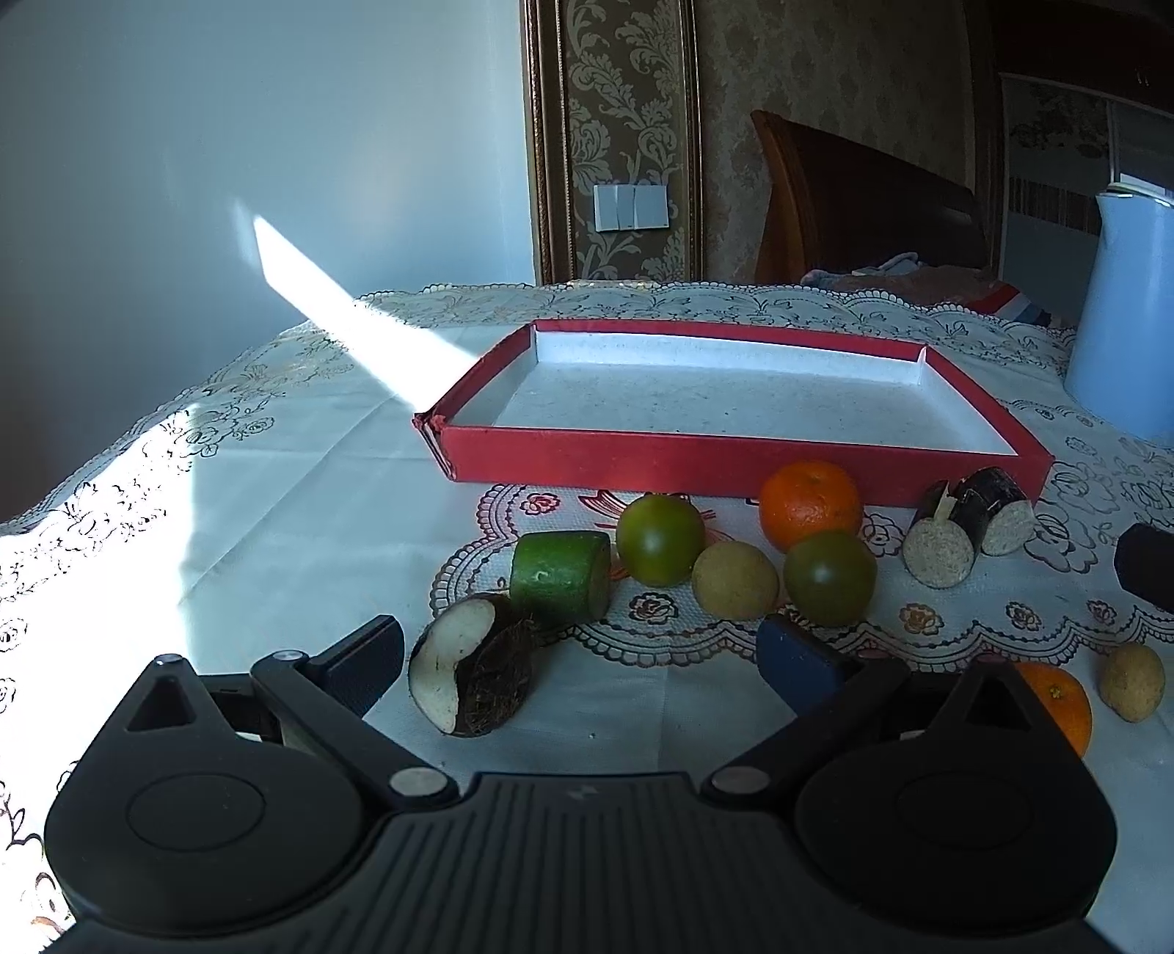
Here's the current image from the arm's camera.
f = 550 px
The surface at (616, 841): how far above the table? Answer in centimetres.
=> 8.2cm
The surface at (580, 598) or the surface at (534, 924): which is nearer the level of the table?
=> the surface at (580, 598)
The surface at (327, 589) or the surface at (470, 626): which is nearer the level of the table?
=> the surface at (327, 589)
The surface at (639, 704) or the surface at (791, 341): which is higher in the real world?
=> the surface at (791, 341)
